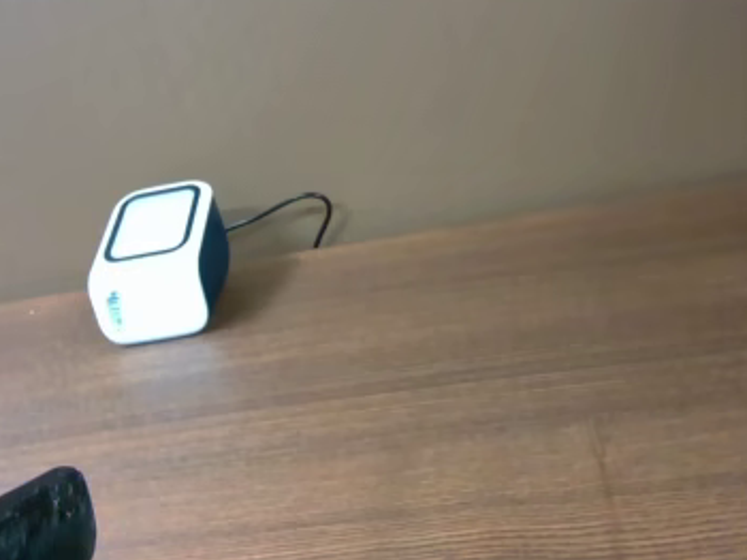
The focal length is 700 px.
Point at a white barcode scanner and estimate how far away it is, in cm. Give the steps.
Pixel: (161, 268)
Opposite edges: (89, 274), (226, 251)
Span in pixels = √((226 - 89)² + (274 - 251)²) = 139 px
Real span ≈ 10.5 cm
Distance from the camera = focal length × real span / span in pixels = 700 × 10.5 / 139 = 52.9 cm
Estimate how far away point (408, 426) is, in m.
0.398
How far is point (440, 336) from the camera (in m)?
0.476
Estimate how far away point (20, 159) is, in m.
0.629
